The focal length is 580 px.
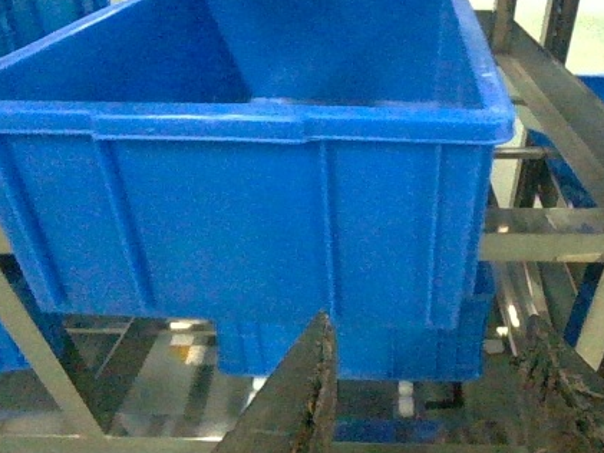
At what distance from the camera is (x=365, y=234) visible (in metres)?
0.363

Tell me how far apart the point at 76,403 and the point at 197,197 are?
1.910 ft

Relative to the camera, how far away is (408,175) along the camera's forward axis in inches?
13.11

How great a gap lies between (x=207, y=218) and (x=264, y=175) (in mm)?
53

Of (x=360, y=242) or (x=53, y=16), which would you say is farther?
(x=53, y=16)

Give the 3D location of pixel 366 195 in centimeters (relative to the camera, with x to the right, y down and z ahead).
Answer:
(3.9, -1.9, 34.6)

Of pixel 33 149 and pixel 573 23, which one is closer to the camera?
pixel 33 149

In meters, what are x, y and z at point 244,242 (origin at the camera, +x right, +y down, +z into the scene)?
(-0.036, 0.011, 0.383)

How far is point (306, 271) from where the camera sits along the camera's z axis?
38.9 centimetres

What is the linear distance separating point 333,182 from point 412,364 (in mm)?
605

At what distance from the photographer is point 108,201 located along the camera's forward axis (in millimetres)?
380

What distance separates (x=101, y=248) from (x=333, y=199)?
0.166m

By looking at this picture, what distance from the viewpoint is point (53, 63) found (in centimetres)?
46.4

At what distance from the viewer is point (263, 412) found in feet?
0.253

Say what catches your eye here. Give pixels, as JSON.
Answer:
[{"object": "big blue bin", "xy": [236, 119]}]

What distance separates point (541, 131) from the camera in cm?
77.1

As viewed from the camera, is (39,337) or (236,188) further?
(39,337)

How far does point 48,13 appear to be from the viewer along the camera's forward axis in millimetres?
981
